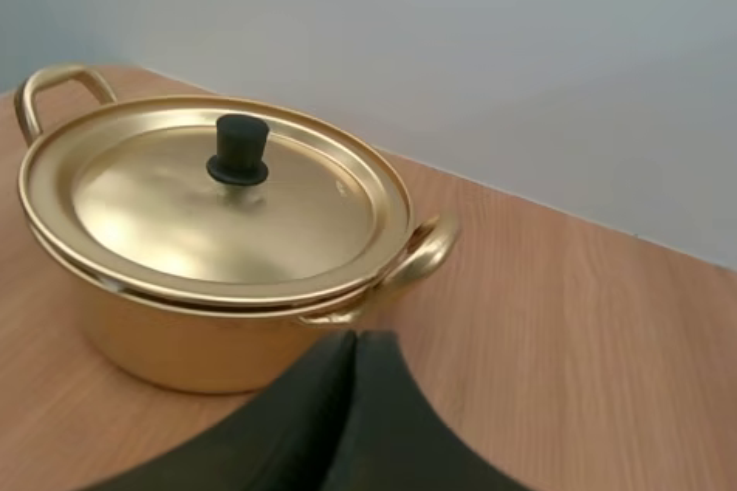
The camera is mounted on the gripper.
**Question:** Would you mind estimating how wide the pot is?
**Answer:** Looks like 150 mm.

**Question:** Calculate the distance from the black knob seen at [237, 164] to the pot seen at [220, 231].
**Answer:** About 35 mm, straight-line.

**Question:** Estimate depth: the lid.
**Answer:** 259 mm from the camera.

